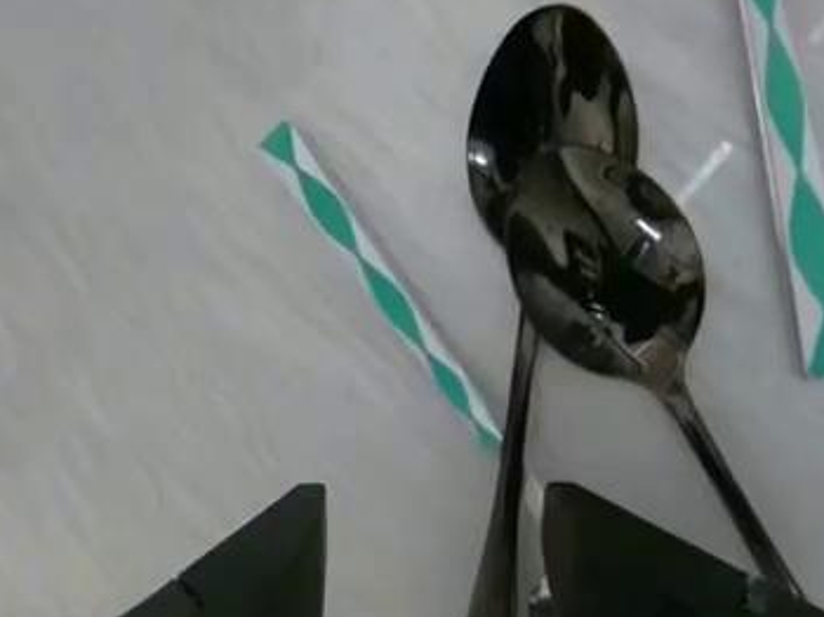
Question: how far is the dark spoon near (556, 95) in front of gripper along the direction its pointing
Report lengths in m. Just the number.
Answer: 0.079

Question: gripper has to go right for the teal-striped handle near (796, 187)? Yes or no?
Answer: yes

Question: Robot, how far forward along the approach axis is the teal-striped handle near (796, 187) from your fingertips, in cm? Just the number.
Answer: 6.9

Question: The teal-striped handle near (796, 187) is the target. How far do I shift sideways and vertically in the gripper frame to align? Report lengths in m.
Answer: 0.083 to the right / 0.038 up

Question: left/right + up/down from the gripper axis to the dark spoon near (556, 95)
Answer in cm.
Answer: 3.2 to the right / 5.6 up

